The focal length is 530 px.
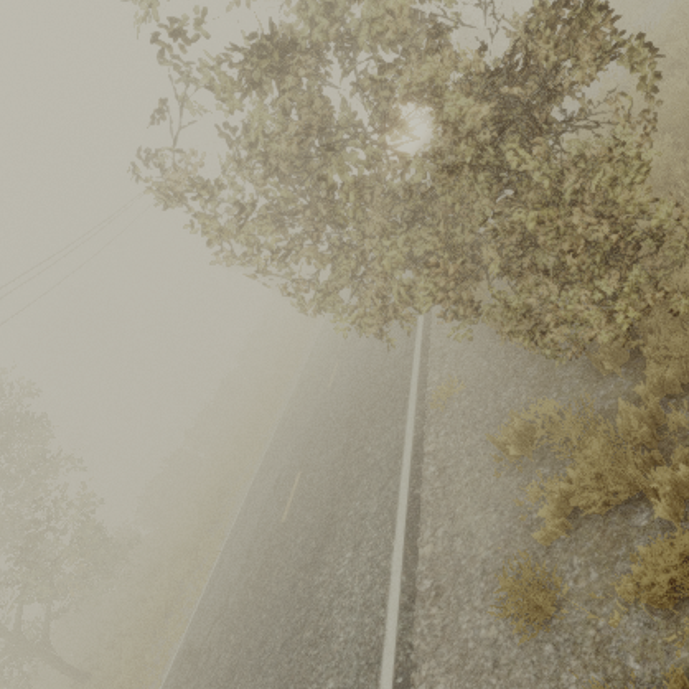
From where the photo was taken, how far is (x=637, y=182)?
177 inches

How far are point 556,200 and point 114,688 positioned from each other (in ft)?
48.5

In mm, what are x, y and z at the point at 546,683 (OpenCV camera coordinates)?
(1578, 2650, 3780)

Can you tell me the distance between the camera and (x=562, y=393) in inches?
244

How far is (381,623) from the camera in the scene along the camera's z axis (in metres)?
5.70

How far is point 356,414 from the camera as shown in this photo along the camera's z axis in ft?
36.9

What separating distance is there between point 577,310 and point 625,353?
1.09 metres

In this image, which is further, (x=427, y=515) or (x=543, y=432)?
(x=427, y=515)

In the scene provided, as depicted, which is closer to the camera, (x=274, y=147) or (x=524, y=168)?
(x=524, y=168)

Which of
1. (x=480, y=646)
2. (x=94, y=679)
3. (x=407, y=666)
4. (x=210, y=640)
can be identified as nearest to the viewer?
(x=480, y=646)

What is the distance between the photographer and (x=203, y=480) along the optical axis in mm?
22498

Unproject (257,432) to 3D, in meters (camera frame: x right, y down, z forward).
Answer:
(-3.40, 3.60, 20.84)

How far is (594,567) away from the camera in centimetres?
416

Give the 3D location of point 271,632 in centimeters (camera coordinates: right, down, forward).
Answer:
(-110, 436, 758)

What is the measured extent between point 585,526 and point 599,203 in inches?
114

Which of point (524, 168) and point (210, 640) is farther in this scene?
point (210, 640)

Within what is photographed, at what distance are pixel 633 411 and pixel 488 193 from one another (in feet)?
7.83

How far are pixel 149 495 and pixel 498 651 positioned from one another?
87.2 feet

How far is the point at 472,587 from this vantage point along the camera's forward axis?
17.0 feet

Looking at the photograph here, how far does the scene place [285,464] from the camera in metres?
13.2

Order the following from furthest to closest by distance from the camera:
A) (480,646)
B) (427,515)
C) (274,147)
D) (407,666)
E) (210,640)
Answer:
1. (210,640)
2. (427,515)
3. (274,147)
4. (407,666)
5. (480,646)
